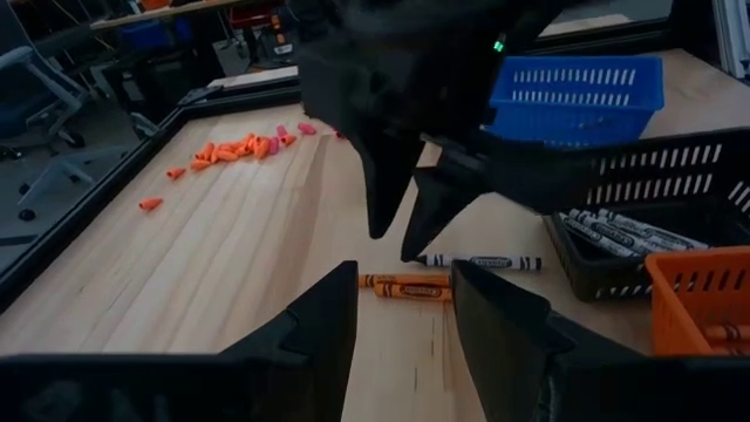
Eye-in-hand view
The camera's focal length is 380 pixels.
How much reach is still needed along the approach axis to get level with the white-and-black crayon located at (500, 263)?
approximately 14.9 centimeters
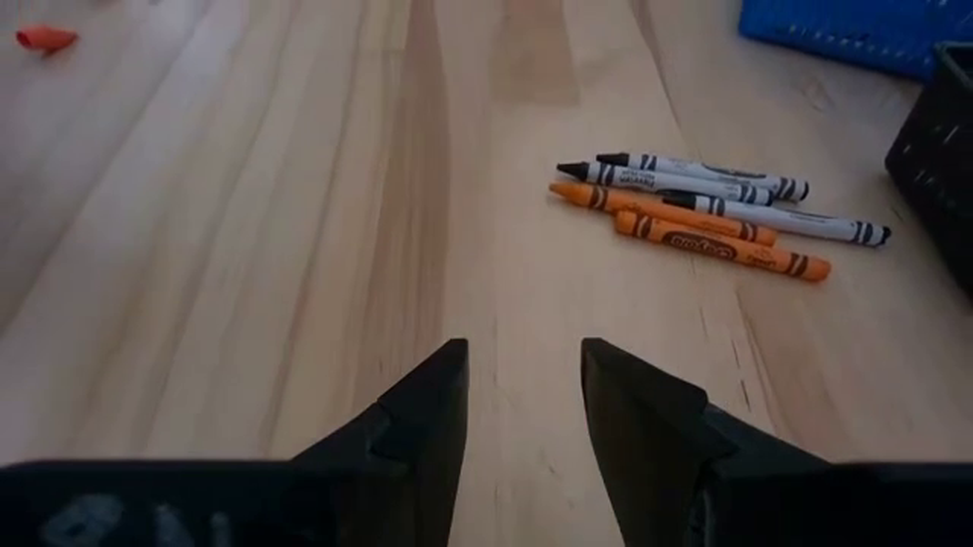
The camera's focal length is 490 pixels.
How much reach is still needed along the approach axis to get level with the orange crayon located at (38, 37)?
approximately 17.2 centimeters
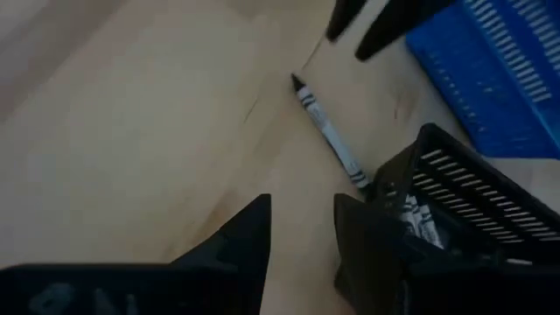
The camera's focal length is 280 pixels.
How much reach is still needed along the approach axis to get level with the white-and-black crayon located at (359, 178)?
approximately 8.1 centimeters
